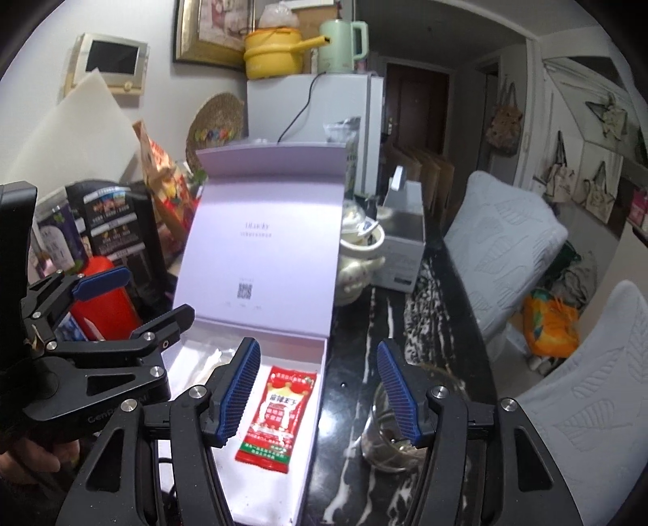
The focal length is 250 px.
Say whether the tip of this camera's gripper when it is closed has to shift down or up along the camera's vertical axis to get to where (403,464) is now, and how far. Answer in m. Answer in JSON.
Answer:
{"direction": "down", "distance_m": 0.130}

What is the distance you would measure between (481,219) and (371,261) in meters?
0.477

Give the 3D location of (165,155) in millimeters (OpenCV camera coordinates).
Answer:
(-223, -175, 282)

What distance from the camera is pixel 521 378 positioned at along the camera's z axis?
0.948 m

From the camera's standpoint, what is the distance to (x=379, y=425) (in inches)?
6.21

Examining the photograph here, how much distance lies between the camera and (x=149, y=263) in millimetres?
333

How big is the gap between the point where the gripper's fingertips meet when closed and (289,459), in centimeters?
18.0

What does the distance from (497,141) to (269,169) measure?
2059mm

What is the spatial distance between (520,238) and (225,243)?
23.75 inches

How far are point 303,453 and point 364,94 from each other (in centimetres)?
97.0

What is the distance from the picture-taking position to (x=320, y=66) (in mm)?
685

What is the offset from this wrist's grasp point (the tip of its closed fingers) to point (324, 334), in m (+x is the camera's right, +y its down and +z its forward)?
(0.005, 0.032, 0.159)

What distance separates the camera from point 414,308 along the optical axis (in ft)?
1.357

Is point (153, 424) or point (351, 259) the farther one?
point (351, 259)

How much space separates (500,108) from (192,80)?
84.95 inches

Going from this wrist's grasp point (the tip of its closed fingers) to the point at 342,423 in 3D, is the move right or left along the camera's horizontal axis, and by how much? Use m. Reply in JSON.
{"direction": "right", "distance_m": 0.026}

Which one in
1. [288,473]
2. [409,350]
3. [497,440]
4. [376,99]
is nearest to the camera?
[497,440]

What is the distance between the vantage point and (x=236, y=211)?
0.337 m

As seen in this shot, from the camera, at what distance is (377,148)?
31.71 inches

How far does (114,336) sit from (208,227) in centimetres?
21.3

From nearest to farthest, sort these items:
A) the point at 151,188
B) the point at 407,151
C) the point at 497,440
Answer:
the point at 497,440
the point at 151,188
the point at 407,151

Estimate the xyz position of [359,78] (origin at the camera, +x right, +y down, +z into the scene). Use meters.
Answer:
(0.142, -0.689, 0.662)

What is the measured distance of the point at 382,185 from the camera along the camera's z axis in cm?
100.7

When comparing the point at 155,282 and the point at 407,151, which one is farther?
the point at 407,151

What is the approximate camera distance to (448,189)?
0.933 m

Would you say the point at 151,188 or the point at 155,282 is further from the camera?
the point at 155,282

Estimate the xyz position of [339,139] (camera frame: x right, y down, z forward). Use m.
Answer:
(0.045, -0.303, 0.494)
